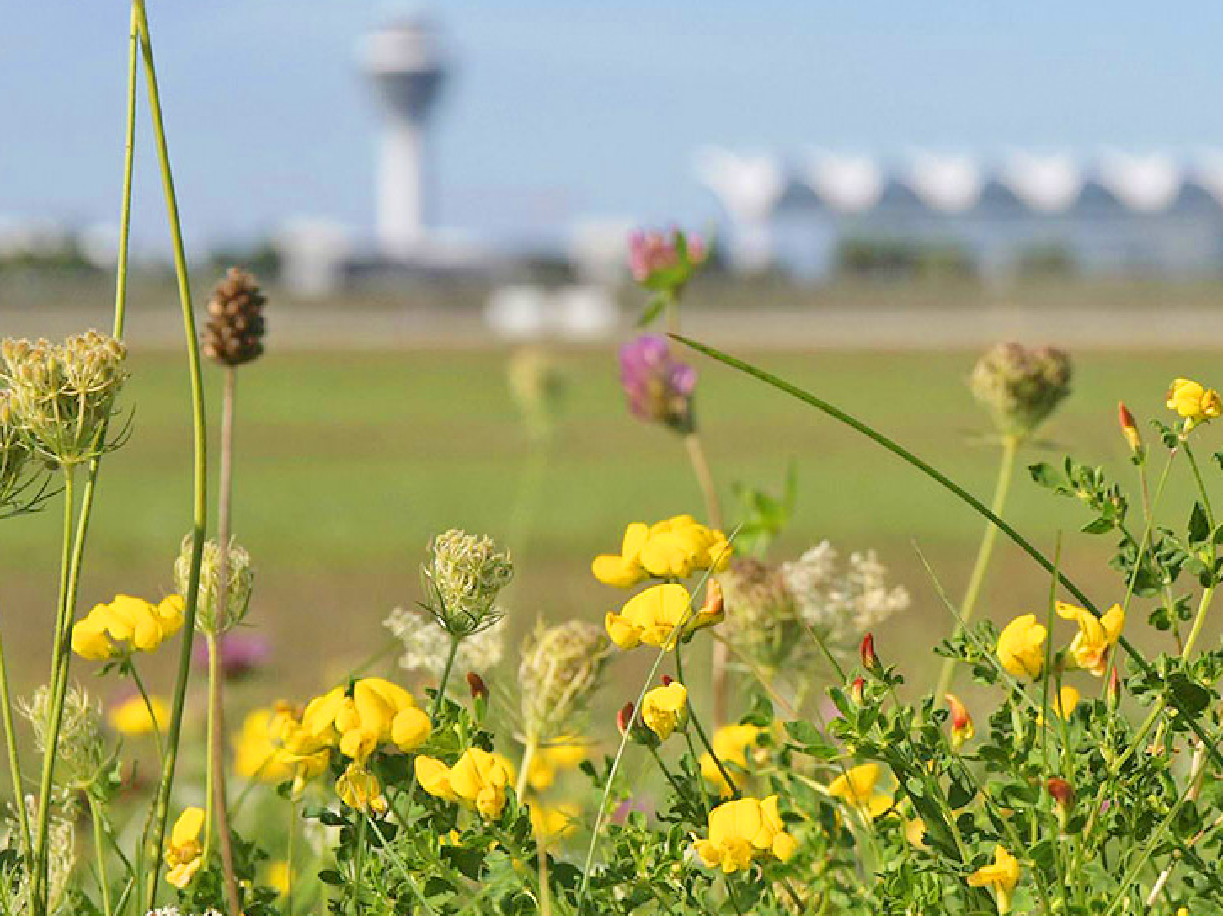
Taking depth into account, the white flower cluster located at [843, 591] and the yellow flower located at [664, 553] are 13.0 cm apart.
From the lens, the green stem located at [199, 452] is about 58.4 cm away.
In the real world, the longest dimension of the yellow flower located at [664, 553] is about 3.1 cm.
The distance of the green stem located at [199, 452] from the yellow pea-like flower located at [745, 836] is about 13.7 cm.
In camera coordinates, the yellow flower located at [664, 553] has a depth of 65.1 cm.
